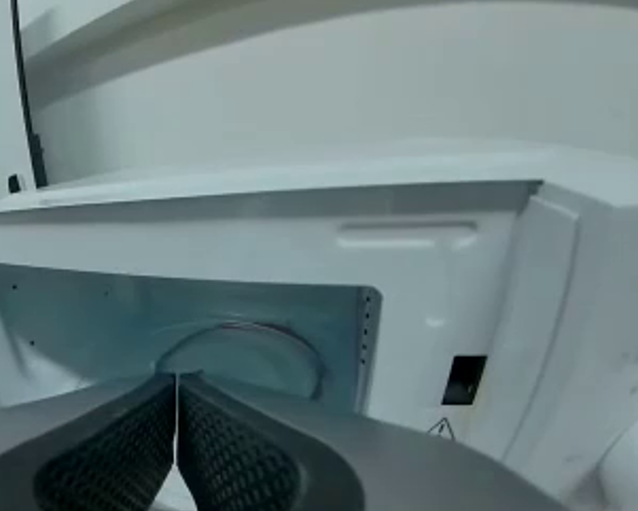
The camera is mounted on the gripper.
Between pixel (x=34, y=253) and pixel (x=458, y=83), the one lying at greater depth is pixel (x=458, y=83).
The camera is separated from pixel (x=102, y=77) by eighty-six centimetres.
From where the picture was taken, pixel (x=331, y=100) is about eighty centimetres away.
